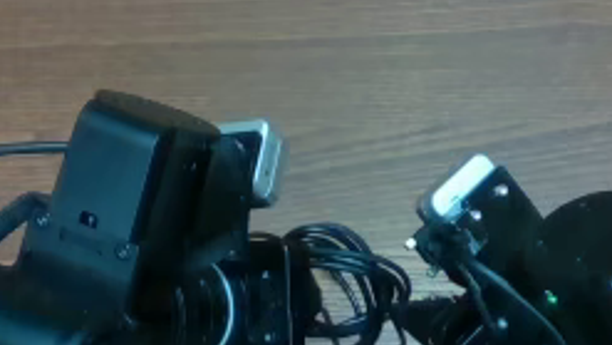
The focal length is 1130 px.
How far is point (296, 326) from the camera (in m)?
0.565
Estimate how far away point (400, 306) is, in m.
0.662
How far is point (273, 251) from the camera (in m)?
0.567
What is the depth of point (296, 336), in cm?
56.4
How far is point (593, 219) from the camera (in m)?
0.492
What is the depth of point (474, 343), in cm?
58.0
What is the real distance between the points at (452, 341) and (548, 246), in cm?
12.1
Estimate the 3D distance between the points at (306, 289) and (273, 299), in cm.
8.7
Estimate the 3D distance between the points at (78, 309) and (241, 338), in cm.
15.1
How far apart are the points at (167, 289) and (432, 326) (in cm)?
14.9
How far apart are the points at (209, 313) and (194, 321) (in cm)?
1.1
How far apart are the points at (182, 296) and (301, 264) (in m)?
0.071
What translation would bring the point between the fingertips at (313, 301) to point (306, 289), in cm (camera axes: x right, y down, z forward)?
-0.3, -0.8, -1.9
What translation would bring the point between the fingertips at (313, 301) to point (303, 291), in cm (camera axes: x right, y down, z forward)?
-0.5, -0.6, -2.3
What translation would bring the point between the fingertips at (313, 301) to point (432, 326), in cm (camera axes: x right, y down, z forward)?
6.6, 1.2, -7.6
